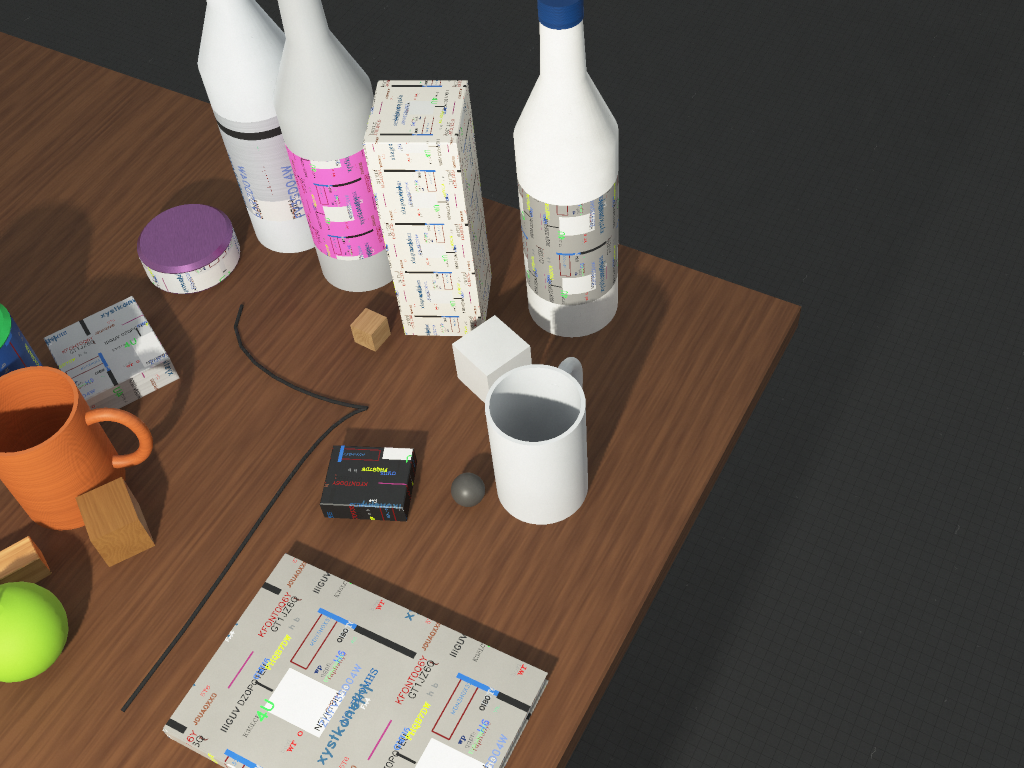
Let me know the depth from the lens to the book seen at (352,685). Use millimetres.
769
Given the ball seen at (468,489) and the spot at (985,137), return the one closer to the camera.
ball seen at (468,489)
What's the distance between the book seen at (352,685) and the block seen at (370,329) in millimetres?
305
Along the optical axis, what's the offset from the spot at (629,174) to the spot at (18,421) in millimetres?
-1428
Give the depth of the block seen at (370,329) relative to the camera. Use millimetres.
949
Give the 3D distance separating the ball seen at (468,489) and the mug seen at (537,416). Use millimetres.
74
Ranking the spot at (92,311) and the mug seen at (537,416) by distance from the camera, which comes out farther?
spot at (92,311)
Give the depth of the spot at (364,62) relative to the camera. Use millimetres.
2582
